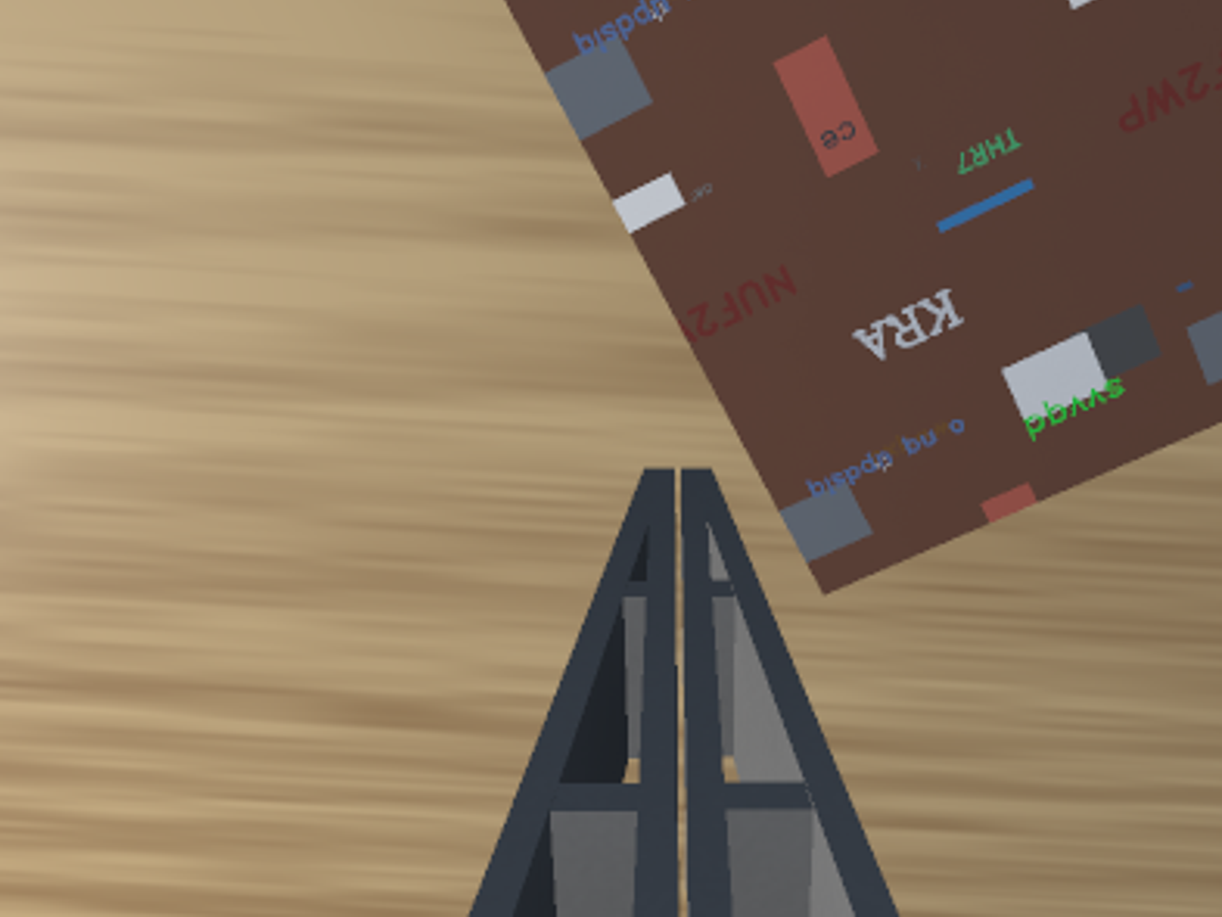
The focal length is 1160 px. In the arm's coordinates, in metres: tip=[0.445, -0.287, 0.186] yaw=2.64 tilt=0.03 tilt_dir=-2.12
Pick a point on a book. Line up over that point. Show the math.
Book: at (946, 125)
Spot straight below the gripper: (675, 294)
Gap right in the image ≈ 0.045 m
Gap up in the image ≈ 0.037 m
Image right, in the arm's axes = (cos(yaw), sin(yaw)) = (cos(2.64), sin(2.64)) = (-0.877, 0.481)
Image up, in the arm's axes = (-sin(yaw), cos(yaw)) = (-0.481, -0.877)
Move = gap right × image right + gap up × image up = 0.045 × (-0.877, 0.481) + 0.037 × (-0.481, -0.877) = (-0.057, -0.011) m
New position = tip + move = (0.445, -0.287) + (-0.057, -0.011) = (0.388, -0.298) m
Distance to move = √((-0.057)² + (-0.011)²) = 0.058 m
Lined up already (within 0.02 m)? 0.058 ≥ 0.02, so no
